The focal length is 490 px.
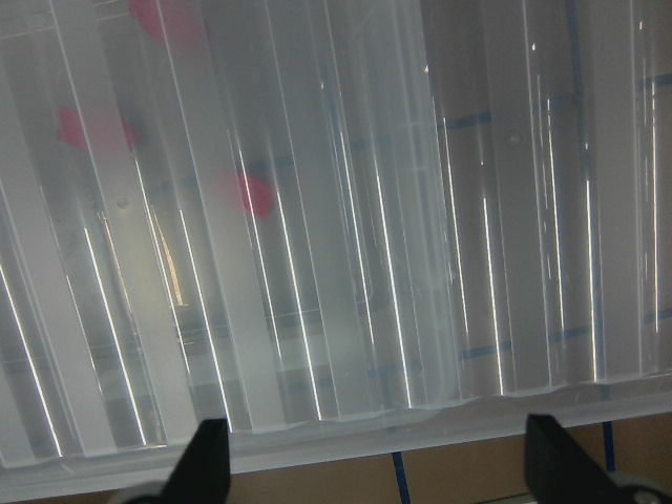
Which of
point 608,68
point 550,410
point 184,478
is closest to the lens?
point 184,478

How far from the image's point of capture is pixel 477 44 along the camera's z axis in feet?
0.97

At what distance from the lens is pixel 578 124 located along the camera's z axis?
0.31m

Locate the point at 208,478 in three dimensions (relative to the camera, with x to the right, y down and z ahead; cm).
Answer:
(-3.4, 5.8, 12.3)

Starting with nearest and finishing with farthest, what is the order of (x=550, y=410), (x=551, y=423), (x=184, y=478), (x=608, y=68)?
(x=184, y=478)
(x=551, y=423)
(x=608, y=68)
(x=550, y=410)

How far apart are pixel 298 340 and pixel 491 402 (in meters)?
0.14

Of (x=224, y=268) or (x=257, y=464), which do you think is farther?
(x=257, y=464)

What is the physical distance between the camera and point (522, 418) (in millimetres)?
341

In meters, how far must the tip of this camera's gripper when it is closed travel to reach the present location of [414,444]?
0.21

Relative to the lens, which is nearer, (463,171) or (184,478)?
(184,478)

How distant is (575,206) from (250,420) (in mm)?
272

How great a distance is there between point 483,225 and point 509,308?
62 mm

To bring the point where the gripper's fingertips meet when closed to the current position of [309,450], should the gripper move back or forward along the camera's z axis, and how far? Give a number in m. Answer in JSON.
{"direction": "forward", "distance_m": 0.193}

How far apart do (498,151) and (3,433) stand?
413mm

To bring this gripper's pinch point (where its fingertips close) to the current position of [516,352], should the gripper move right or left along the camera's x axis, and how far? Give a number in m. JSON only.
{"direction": "right", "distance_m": 0.111}

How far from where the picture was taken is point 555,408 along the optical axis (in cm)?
34.0

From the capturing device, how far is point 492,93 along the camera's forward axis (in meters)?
0.30

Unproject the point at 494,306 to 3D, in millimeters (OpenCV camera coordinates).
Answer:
(104, 40, 334)

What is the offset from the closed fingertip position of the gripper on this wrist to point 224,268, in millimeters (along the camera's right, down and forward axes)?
(-92, -47, 172)

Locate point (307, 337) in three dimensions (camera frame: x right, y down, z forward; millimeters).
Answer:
(-25, 63, 343)

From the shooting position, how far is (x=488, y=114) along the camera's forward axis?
30.6 centimetres

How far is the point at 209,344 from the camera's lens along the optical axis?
0.34 m

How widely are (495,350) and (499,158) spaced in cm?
13.3

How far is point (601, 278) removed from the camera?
32.9cm

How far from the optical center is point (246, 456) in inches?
14.10

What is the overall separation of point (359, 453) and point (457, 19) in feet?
0.97

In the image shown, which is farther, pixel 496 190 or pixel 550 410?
pixel 550 410
